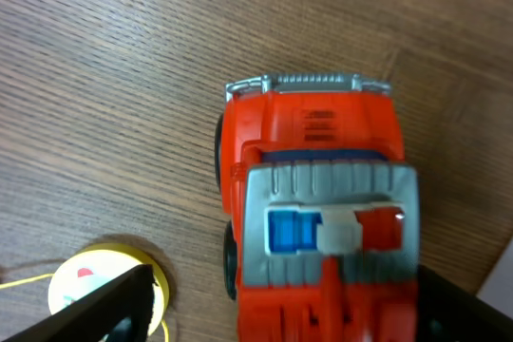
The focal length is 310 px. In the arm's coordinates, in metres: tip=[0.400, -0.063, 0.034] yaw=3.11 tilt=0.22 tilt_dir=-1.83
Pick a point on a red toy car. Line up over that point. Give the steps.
Red toy car: pixel (315, 176)
Going straight down, the gripper lands at: (280, 280)
Gap right in the picture: about 0.007 m
Gap up in the picture: about 0.038 m
Picture right, in the arm's axes = (cos(yaw), sin(yaw)) = (cos(3.11), sin(3.11)) = (-1.000, 0.032)
Picture up, in the arm's axes = (-sin(yaw), cos(yaw)) = (-0.032, -1.000)
Move = gap right * picture right + gap up * picture up = 0.007 * (-1.000, 0.032) + 0.038 * (-0.032, -1.000) = (-0.008, -0.038) m
Goal = tip + move = (0.400, -0.063) + (-0.008, -0.038) = (0.392, -0.101) m
Distance to move = sqrt((-0.008)^2 + (-0.038)^2) = 0.039 m
Already lined up (within 0.02 m)? 0.039 >= 0.02, so no
